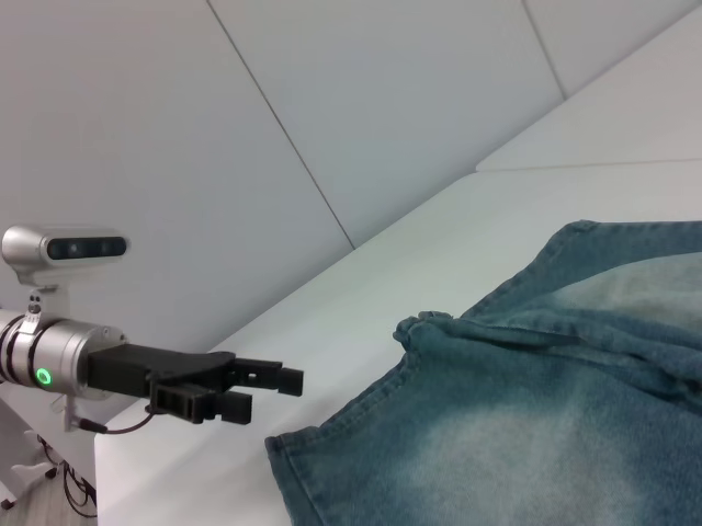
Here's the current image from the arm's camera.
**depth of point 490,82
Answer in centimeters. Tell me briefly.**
95.0 centimeters.

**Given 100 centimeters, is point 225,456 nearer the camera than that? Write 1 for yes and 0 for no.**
1

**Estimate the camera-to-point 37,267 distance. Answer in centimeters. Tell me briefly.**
46.2 centimeters from the camera.

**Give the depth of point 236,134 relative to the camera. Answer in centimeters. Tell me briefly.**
Approximately 83.8 centimeters.

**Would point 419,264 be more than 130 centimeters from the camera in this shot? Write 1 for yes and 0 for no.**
0

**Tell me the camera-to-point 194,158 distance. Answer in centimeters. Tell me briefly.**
82.2 centimeters from the camera.

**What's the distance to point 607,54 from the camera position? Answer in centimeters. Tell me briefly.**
Around 101.0 centimeters.

